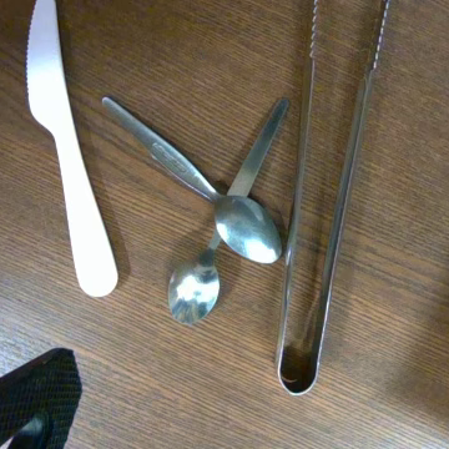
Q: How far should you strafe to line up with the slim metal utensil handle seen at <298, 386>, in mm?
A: Approximately 15 mm to the right.
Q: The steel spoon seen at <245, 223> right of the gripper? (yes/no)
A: no
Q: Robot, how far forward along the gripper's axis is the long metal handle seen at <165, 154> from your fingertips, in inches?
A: Roughly 6.0 in.
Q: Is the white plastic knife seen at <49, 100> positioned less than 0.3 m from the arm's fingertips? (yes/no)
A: yes
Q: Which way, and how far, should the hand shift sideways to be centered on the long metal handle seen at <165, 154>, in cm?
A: Close to 6.0 cm to the left.
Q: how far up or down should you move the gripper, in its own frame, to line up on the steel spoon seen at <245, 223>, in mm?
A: It's 24 mm down.
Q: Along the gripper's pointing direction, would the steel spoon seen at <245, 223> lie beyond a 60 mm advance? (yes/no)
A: yes
